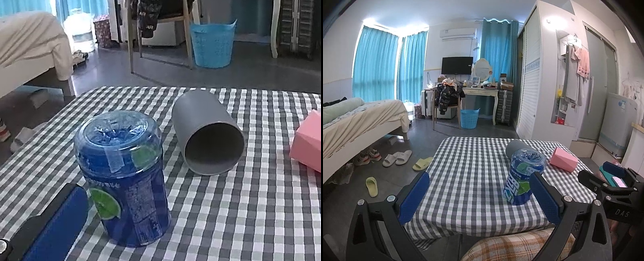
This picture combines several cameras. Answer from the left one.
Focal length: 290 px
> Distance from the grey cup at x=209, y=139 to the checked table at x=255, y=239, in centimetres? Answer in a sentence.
The checked table at x=255, y=239 and the grey cup at x=209, y=139 sit about 15.9 cm from each other.
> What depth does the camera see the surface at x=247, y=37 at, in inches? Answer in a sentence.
The estimated depth of the surface at x=247, y=37 from the camera is 101.7 in.
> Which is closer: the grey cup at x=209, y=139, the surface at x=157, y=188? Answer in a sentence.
In the comparison between the grey cup at x=209, y=139 and the surface at x=157, y=188, the closer to the camera is the surface at x=157, y=188.
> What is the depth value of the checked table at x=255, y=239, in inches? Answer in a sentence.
Relative to the camera, the checked table at x=255, y=239 sits at a depth of 9.4 in.
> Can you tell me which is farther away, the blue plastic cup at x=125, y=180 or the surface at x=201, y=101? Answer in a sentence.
When the blue plastic cup at x=125, y=180 and the surface at x=201, y=101 are compared by camera distance, the farther is the surface at x=201, y=101.
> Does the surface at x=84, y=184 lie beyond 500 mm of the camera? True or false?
false
